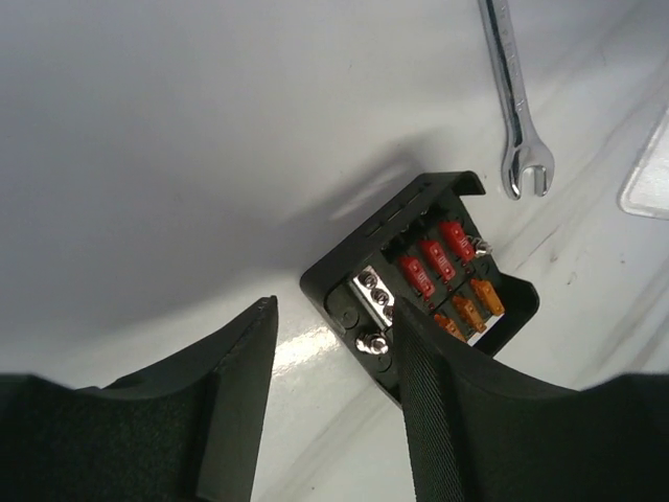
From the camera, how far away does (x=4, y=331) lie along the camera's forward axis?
0.149 meters

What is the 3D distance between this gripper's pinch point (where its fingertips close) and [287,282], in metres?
0.041

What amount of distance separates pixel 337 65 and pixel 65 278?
0.461ft

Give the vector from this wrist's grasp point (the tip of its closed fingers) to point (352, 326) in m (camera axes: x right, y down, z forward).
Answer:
(0.014, 0.014, 0.029)

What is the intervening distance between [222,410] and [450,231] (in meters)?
0.128

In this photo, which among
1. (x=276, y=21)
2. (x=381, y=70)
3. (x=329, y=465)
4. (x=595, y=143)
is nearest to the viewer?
(x=276, y=21)

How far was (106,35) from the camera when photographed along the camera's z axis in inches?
5.74

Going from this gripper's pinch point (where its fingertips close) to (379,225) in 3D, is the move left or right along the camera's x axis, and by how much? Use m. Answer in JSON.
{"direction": "right", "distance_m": 0.026}

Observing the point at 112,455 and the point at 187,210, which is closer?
the point at 112,455

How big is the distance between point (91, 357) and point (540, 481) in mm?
167

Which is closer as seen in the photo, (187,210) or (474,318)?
(187,210)

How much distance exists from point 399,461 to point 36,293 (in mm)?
197

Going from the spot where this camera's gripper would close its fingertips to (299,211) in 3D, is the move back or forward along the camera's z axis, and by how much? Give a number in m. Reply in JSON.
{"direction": "forward", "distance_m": 0.034}

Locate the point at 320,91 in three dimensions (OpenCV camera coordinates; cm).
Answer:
(-0.6, -7.0, 17.8)

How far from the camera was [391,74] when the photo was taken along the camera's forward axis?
0.189 meters

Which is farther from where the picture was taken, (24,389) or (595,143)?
(595,143)

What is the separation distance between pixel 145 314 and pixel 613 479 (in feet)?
0.545

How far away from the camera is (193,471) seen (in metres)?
0.067

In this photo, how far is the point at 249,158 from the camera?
0.172 metres

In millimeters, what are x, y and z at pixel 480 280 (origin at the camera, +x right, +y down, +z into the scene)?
(69, 13, 194)

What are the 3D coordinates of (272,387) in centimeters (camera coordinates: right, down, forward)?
(-2.9, 6.4, 19.3)

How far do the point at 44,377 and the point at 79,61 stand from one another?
0.119m

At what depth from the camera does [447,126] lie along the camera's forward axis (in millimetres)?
205

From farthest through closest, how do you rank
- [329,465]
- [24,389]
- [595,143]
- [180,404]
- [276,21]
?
[595,143] → [329,465] → [276,21] → [180,404] → [24,389]

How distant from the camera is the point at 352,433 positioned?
21.4 centimetres

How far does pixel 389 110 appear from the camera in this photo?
0.192 metres

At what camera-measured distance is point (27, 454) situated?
0.036 meters
